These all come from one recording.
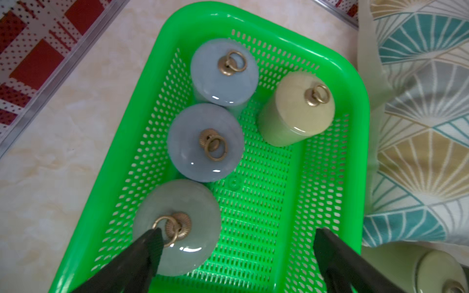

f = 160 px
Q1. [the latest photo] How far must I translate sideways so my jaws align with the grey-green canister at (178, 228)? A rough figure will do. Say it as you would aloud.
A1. Left by two inches.

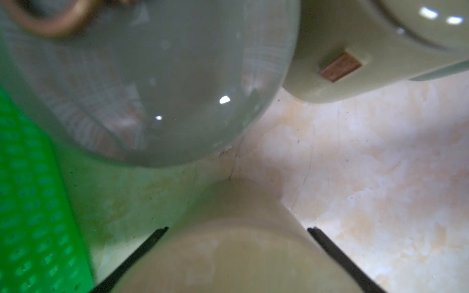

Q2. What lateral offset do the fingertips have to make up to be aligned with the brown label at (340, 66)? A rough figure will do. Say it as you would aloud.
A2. Right by two inches.

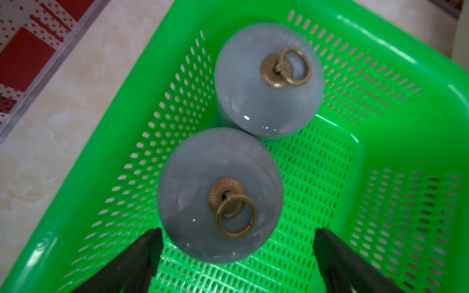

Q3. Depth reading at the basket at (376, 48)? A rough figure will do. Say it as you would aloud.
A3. Five inches.

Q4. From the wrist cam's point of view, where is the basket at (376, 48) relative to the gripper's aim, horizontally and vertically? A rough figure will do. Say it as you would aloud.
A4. Right by four inches and up by four inches.

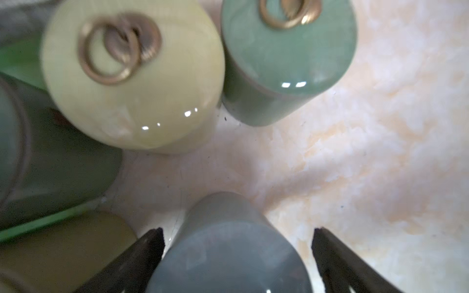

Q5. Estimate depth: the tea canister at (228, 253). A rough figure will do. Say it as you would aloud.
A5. Three inches.

